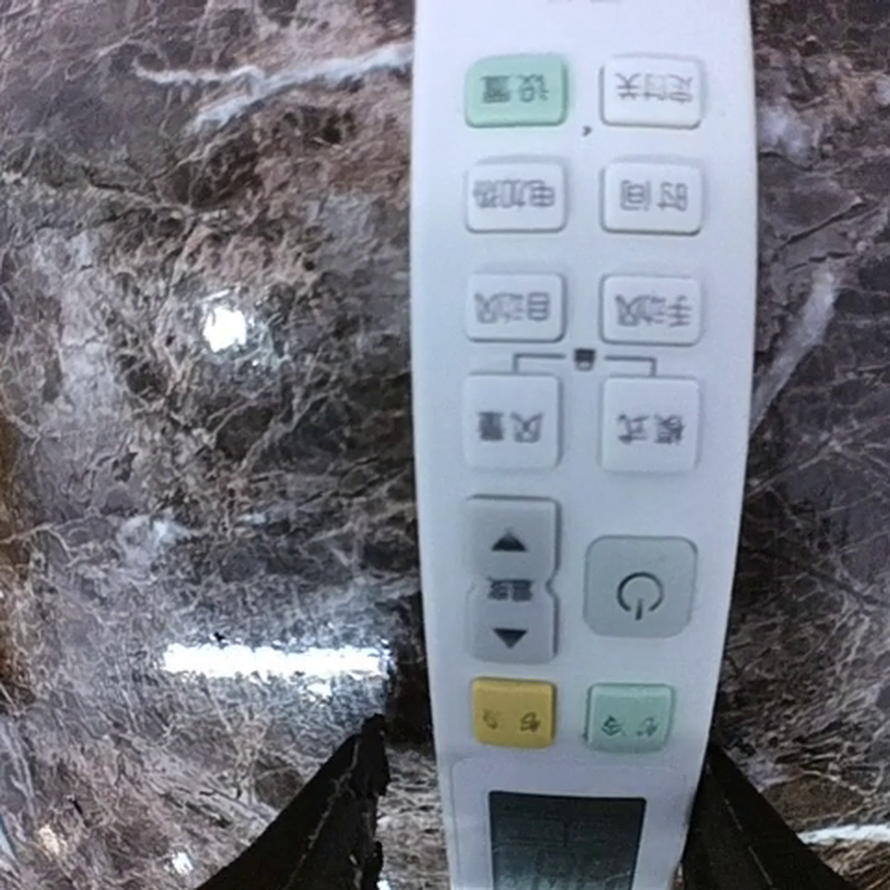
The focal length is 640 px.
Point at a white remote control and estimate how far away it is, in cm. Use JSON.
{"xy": [584, 128], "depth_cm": 5.9}
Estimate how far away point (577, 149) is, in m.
0.06
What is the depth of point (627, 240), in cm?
6.2
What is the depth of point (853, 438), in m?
0.08
